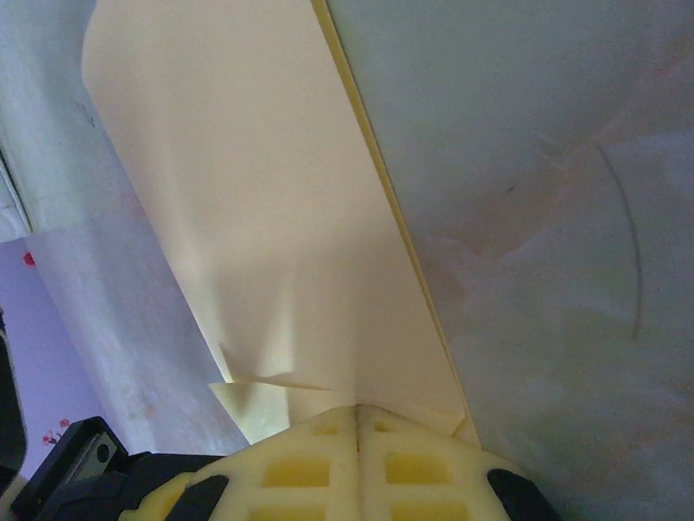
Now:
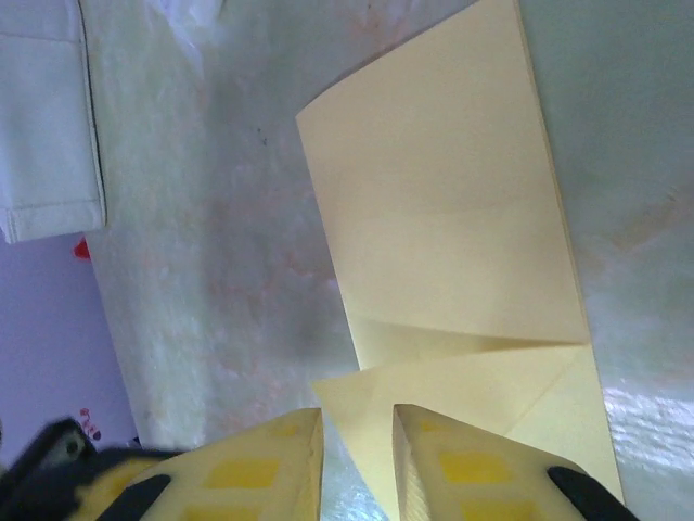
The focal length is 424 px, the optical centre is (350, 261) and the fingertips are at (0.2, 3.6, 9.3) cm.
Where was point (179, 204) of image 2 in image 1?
[64, 206]
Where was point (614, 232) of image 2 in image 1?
[469, 229]
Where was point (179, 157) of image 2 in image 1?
[47, 153]
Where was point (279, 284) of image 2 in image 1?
[154, 299]
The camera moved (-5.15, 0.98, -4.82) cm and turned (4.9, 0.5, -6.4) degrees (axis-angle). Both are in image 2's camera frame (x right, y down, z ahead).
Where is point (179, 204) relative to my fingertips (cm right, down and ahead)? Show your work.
In image 1: (64, 206)
Lens distortion: small
With the camera's turn undone = (64, 206) rotated by (-4.9, -0.5, 6.4) degrees = (68, 211)
Shift in x = 68 - 179 = -111 px
Pixels from centre = 68 - 350 = -282 px
Depth = (focal length * move right - pixels from centre * move ahead) / shift = (424 * (-5.15) - (-282) * (-4.82)) / (-111) = (-2183.6 - 1359.24) / (-111) = -3542.84 / (-111) = 31.9 cm
Right of the camera = (x - centre x) * depth / focal length = (179 - 350) * 31.9 / 424 = -12.9 cm
Down from the camera = (y - centre y) * depth / focal length = (204 - 261) * 31.9 / 424 = -4.3 cm
Offset = (right, down, depth) - fingertips = (-12.9, -4.3, 31.9) - (0.2, 3.6, 9.3) = (-13.1, -7.9, 22.6) cm
If I closed now, would that point be between the fingertips? no
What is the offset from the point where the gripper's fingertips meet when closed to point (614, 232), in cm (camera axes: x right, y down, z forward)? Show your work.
In image 1: (469, 229)
Lens distortion: small
With the camera's turn undone = (469, 229) rotated by (-4.9, -0.5, 6.4) degrees = (466, 278)
Shift in x = 466 - 614 = -148 px
Pixels from centre = 466 - 350 = 116 px
Depth = (focal length * move right - pixels from centre * move ahead) / shift = (424 * (-5.15) - 116 * (-4.82)) / (-148) = (-2183.6 - (-559.12)) / (-148) = -1624.48 / (-148) = 11.0 cm
Right of the camera = (x - centre x) * depth / focal length = (614 - 350) * 11.0 / 424 = 6.8 cm
Down from the camera = (y - centre y) * depth / focal length = (232 - 261) * 11.0 / 424 = -0.8 cm
Offset = (right, down, depth) - fingertips = (6.8, -0.8, 11.0) - (0.2, 3.6, 9.3) = (6.6, -4.4, 1.7) cm
If I closed now, would that point be between the fingertips? no
